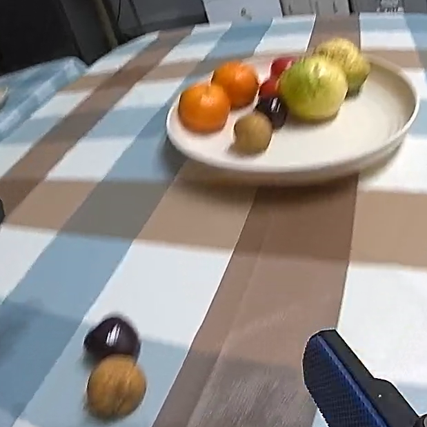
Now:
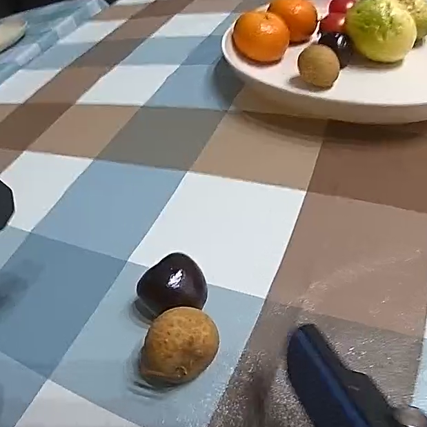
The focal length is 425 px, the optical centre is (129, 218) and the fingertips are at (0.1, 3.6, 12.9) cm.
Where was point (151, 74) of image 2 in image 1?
[111, 147]
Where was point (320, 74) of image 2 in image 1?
[253, 141]
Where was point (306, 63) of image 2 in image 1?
[240, 131]
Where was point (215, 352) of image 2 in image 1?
[143, 393]
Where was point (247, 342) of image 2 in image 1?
[173, 384]
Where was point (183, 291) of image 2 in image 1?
[118, 346]
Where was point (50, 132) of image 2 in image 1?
[22, 205]
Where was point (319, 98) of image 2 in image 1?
[249, 167]
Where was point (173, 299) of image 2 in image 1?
[111, 352]
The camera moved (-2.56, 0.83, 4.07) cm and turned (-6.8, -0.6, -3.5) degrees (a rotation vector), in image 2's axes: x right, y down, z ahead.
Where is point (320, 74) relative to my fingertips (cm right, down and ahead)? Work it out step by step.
Same point in image 1: (253, 141)
Lens distortion: too large to triangulate
Depth by eye: about 23.5 cm
Right of the camera: about 11.9 cm
Down from the camera: about -9.0 cm
Offset = (right, down, depth) - fingertips = (11.9, -9.0, 23.5) - (0.1, 3.6, 12.9) = (11.8, -12.6, 10.6) cm
If I closed now, would that point be between the fingertips? no
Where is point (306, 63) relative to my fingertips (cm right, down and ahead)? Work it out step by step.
Same point in image 1: (240, 131)
Lens distortion: too large to triangulate
Depth by eye: about 23.9 cm
Right of the camera: about 11.2 cm
Down from the camera: about -9.8 cm
Offset = (right, down, depth) - fingertips = (11.2, -9.8, 23.9) - (0.1, 3.6, 12.9) = (11.1, -13.4, 11.0) cm
If I closed now, would that point be between the fingertips? no
